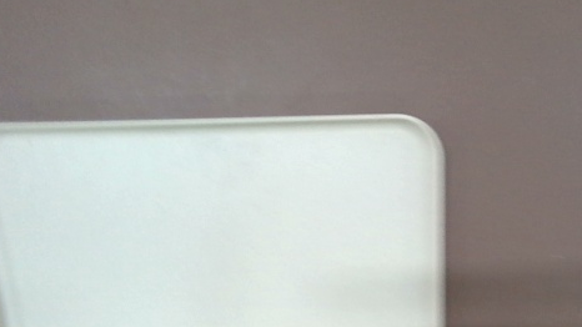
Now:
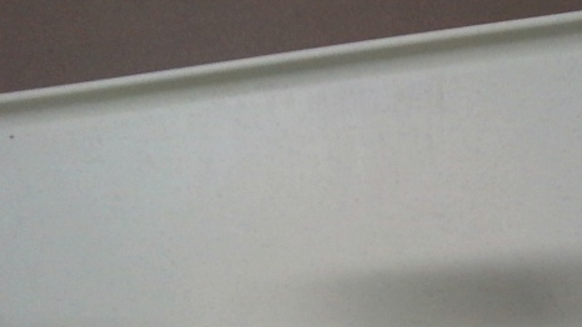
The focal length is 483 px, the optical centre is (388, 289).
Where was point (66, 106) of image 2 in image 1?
[54, 123]
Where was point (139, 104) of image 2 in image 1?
[93, 126]
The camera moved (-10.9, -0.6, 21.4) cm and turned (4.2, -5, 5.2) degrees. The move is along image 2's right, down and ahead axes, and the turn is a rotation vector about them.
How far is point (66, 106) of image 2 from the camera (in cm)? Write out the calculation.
Match in image 1: (54, 123)
Lens distortion: small
Without the rotation = (54, 123) rotated by (-4.2, 5, -5.2) degrees = (108, 196)
Parallax in y = 196 − 106 = 90 px
Pixels from centre = 196 − 289 = -93 px
Depth = (focal length × move down − pixels from centre × move ahead) ÷ parallax = (483 × (-0.6) − (-93) × 21.4) ÷ 90 = (-289.8 − (-1990.2)) ÷ 90 = 1700.4 ÷ 90 = 18.9 cm
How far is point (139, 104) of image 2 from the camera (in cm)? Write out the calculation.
Match in image 1: (93, 126)
Lens distortion: small
Without the rotation = (93, 126) rotated by (-4.2, 5, -5.2) degrees = (142, 195)
Parallax in y = 195 − 104 = 91 px
Pixels from centre = 195 − 289 = -94 px
Depth = (focal length × move down − pixels from centre × move ahead) ÷ parallax = (483 × (-0.6) − (-94) × 21.4) ÷ 91 = (-289.8 − (-2011.6)) ÷ 91 = 1721.8 ÷ 91 = 18.9 cm
